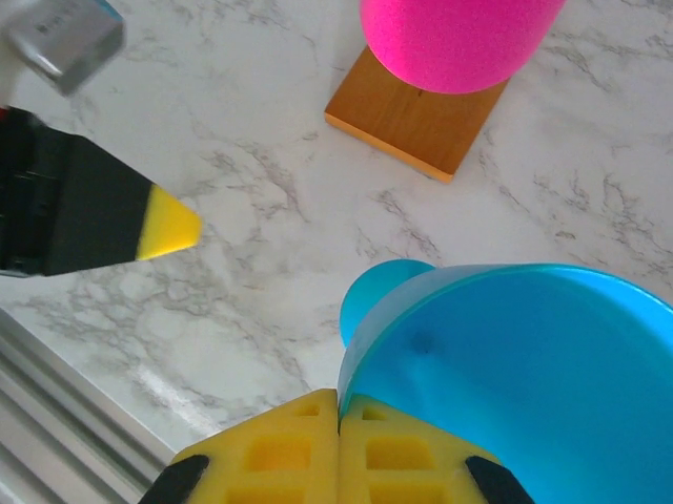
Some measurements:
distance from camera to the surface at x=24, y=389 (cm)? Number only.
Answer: 34.2
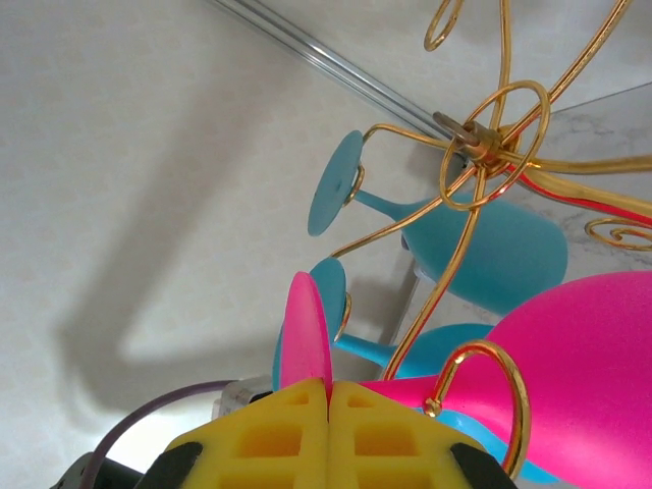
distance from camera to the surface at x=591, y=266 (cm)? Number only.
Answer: 45.4
